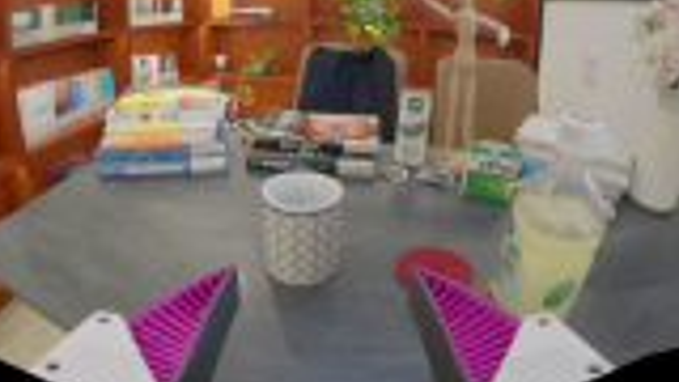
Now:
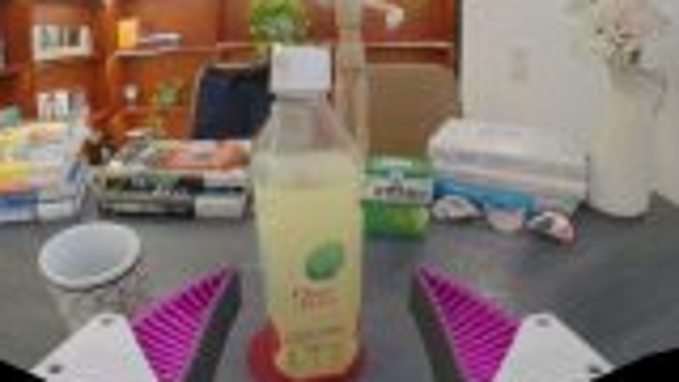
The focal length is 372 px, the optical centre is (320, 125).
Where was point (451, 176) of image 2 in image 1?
[531, 160]
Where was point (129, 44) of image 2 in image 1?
[222, 15]
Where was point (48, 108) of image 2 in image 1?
[139, 70]
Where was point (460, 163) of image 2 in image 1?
[538, 151]
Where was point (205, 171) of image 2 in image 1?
[343, 140]
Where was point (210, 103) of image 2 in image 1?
[316, 79]
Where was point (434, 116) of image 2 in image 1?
[514, 109]
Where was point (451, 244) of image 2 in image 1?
hidden
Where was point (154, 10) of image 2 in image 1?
out of view
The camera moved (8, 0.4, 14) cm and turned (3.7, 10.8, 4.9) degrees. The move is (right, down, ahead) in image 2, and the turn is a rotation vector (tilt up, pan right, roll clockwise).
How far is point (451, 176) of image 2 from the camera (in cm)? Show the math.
In image 1: (531, 160)
Lens distortion: too large to triangulate
Depth by eye ≈ 49.8 cm
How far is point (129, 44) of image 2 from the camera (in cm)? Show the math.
In image 1: (222, 15)
Lens distortion: too large to triangulate
Depth by eye ≈ 233.8 cm
